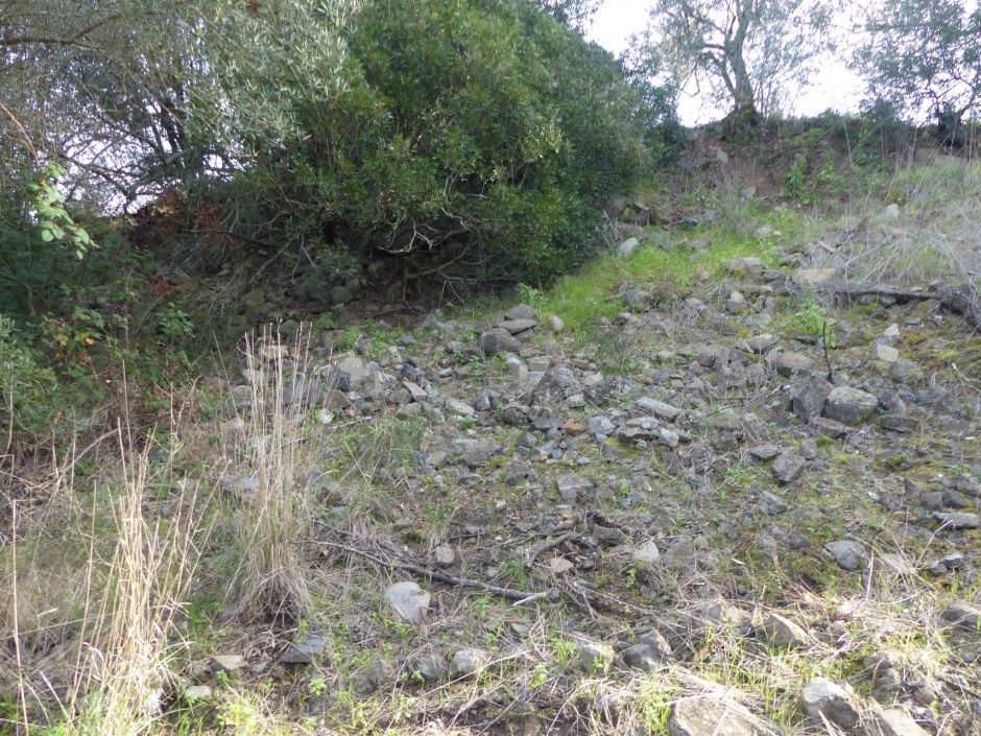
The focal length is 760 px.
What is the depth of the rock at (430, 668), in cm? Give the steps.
Edges: (415, 668), (445, 668)
Physical span ≈ 12.4 cm
Apparent span = 445 - 415 = 30 px
Depth = focal length * physical span / apparent span = 760 * 12.4 / 30 = 314.1 cm
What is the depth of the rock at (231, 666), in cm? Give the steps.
Edges: (210, 665), (248, 665)
Physical span ≈ 15.4 cm
Apparent span = 248 - 210 = 38 px
Depth = focal length * physical span / apparent span = 760 * 15.4 / 38 = 308.0 cm
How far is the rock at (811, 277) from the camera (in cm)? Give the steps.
Edges: (792, 277), (835, 275)
Physical span ≈ 35.6 cm
Apparent span = sqrt((835 - 792)^2 + (277 - 275)^2) = 43 px
Depth = focal length * physical span / apparent span = 760 * 35.6 / 43 = 629.2 cm
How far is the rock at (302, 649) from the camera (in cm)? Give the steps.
Edges: (281, 662), (325, 639)
Physical span ≈ 20.9 cm
Apparent span = sqrt((325 - 281)^2 + (662 - 639)^2) = 50 px
Depth = focal length * physical span / apparent span = 760 * 20.9 / 50 = 317.7 cm
